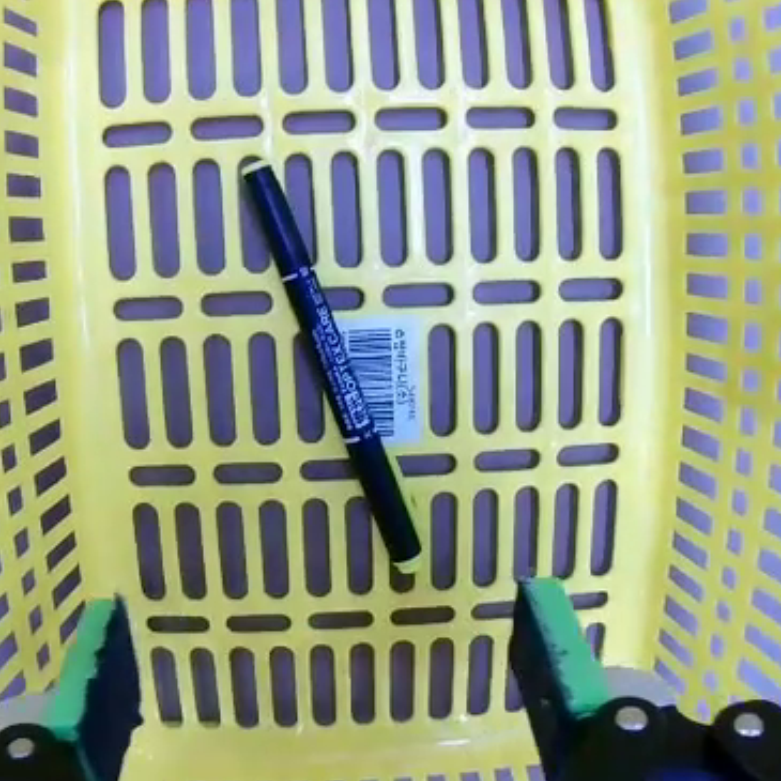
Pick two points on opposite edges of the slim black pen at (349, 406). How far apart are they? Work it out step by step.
True size: about 13.3 cm
Opposite edges: (252, 160), (412, 564)
Apparent size = sqrt((412 - 252)^2 + (564 - 160)^2) = 435 px
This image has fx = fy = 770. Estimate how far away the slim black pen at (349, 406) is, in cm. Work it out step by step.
Distance = focal length * true size / apparent size = 770 * 13.3 / 435 = 23.5 cm
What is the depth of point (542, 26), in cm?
21.5
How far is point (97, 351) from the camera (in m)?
0.24
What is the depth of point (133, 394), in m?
0.24
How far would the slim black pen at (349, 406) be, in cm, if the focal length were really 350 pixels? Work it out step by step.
Distance = focal length * true size / apparent size = 350 * 13.3 / 435 = 10.7 cm
